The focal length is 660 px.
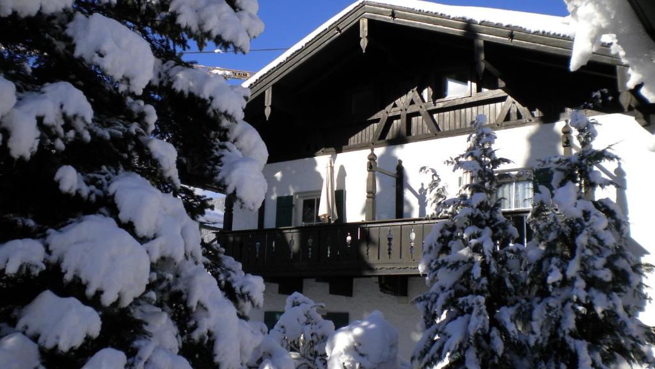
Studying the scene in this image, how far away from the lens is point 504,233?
8.96 metres

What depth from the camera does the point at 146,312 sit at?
5.31 m

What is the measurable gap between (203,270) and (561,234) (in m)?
4.99

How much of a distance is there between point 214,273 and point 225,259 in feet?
0.79

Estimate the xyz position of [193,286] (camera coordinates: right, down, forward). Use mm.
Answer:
(-1106, 842, 5438)

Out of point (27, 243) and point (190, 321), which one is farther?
point (190, 321)

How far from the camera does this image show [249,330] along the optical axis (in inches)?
231

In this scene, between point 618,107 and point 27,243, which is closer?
point 27,243

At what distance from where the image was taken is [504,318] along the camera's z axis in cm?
835

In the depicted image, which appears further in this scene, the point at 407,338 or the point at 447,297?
the point at 407,338

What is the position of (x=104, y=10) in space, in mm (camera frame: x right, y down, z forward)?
(-2053, -1600, 6066)

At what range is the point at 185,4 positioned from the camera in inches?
246

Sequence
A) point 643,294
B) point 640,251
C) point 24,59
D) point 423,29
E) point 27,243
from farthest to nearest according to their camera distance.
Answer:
point 423,29 > point 640,251 > point 643,294 > point 24,59 > point 27,243

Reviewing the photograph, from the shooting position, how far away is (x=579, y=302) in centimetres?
830

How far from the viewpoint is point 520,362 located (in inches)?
334

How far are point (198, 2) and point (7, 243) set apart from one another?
3.01 m

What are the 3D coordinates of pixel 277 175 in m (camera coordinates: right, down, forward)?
(-1.23, -0.21, 16.28)

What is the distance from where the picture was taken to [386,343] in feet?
27.3

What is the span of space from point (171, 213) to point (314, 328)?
17.7ft

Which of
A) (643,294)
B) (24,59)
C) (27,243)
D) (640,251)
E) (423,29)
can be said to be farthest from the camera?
(423,29)

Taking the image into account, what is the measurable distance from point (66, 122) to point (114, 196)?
66 centimetres

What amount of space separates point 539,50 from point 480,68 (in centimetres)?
116

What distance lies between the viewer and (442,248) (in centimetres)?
938
